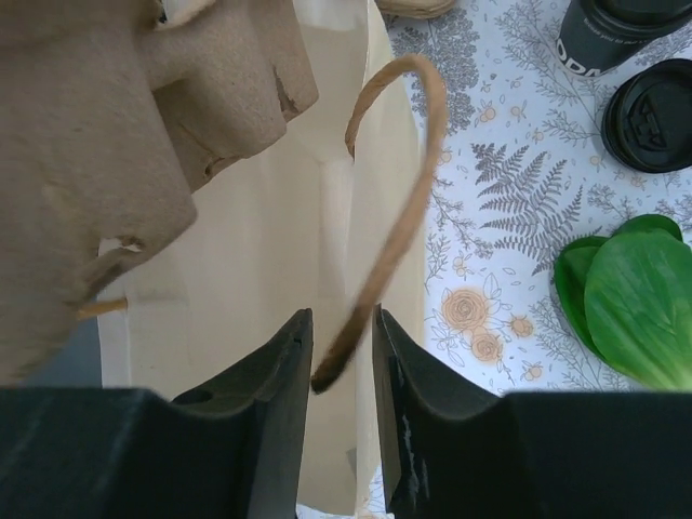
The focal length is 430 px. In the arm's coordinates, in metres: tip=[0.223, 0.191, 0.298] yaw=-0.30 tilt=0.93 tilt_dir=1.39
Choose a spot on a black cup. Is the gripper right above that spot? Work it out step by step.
Black cup: pixel (603, 31)
Spot straight below the gripper: (389, 296)
Offset right in the picture ≈ 0.165 m
Offset up in the picture ≈ 0.199 m
Picture right, in the arm's axes = (cos(yaw), sin(yaw)) = (cos(-0.30), sin(-0.30)) = (0.955, -0.296)
Picture up, in the arm's axes = (-sin(yaw), cos(yaw)) = (0.296, 0.955)
Move = offset right × picture right + offset up × picture up = 0.165 × (0.955, -0.296) + 0.199 × (0.296, 0.955) = (0.216, 0.141) m
Target = tip + move = (0.223, 0.191) + (0.216, 0.141) = (0.439, 0.332) m
Distance to move = √(0.216² + 0.141²) = 0.258 m
Lined up (within 0.02 m)? 0.258 ≥ 0.02, so no
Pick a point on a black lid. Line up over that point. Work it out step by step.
Black lid: pixel (647, 118)
Spot straight below the gripper: (389, 296)
Offset right in the picture ≈ 0.227 m
Offset up in the picture ≈ 0.157 m
Picture right, in the arm's axes = (cos(yaw), sin(yaw)) = (cos(-0.30), sin(-0.30)) = (0.955, -0.296)
Picture up, in the arm's axes = (-sin(yaw), cos(yaw)) = (0.296, 0.955)
Move = offset right × picture right + offset up × picture up = 0.227 × (0.955, -0.296) + 0.157 × (0.296, 0.955) = (0.263, 0.083) m
Target = tip + move = (0.223, 0.191) + (0.263, 0.083) = (0.486, 0.274) m
Distance to move = √(0.263² + 0.083²) = 0.276 m
Already lined up (within 0.02 m)? 0.276 ≥ 0.02, so no
